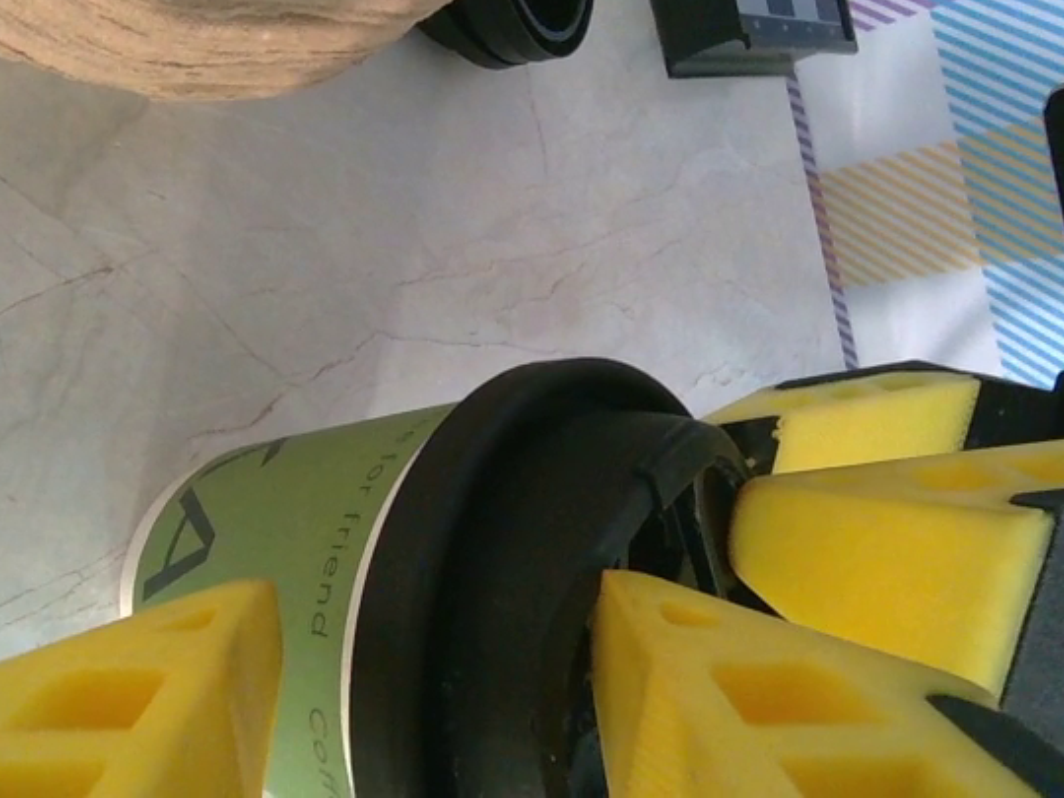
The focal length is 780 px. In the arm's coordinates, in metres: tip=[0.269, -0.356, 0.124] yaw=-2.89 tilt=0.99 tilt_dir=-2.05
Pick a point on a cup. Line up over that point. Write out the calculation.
Cup: at (298, 521)
Where the gripper would land: (394, 615)
Error right in the picture ≈ 0.007 m, ignoring height (the point only appears left of the landing spot because of the viewpoint)
Error up in the picture ≈ 0.012 m
Picture right, in the arm's axes = (cos(yaw), sin(yaw)) = (cos(-2.89), sin(-2.89)) = (-0.969, -0.249)
Picture up, in the arm's axes = (-sin(yaw), cos(yaw)) = (0.249, -0.969)
Move = error right × picture right + error up × picture up = 0.007 × (-0.969, -0.249) + 0.012 × (0.249, -0.969) = (-0.004, -0.013) m
New position = tip + move = (0.269, -0.356) + (-0.004, -0.013) = (0.265, -0.369) m
Distance to move = √((-0.004)² + (-0.013)²) = 0.014 m
Lined up to begin with (within 0.02 m)? 0.014 < 0.02, so yes
